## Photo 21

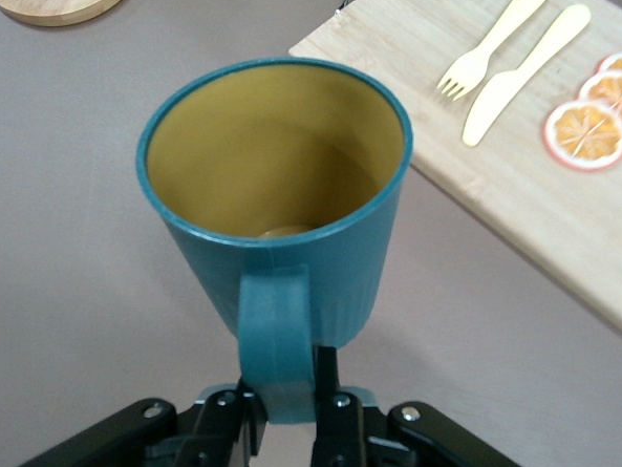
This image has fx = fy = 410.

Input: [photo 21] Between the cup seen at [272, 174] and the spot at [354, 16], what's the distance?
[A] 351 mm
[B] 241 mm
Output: B
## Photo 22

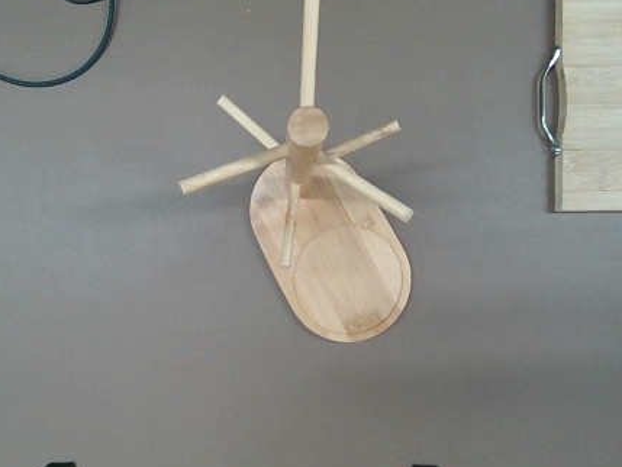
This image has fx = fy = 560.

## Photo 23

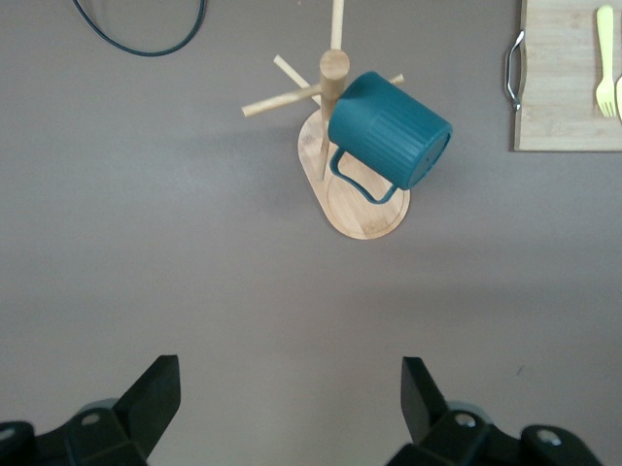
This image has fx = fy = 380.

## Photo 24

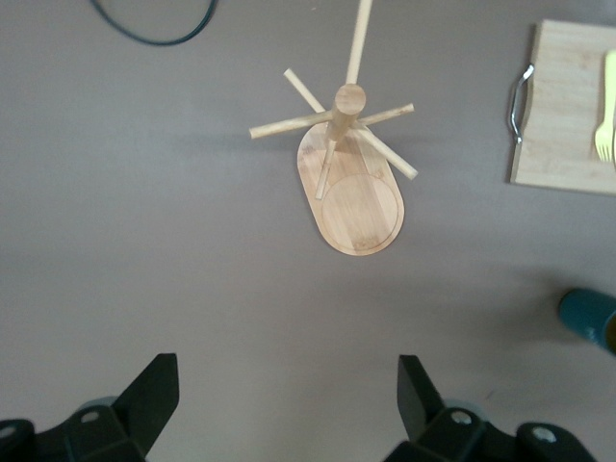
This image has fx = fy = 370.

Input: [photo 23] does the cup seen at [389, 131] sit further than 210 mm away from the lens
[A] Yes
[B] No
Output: A
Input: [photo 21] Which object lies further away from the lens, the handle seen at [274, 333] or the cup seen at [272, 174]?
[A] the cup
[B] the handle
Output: A
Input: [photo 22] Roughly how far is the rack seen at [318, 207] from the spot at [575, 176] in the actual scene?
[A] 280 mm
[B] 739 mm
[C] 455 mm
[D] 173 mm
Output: A
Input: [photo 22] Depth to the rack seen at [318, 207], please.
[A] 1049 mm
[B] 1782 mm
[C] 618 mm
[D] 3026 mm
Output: C
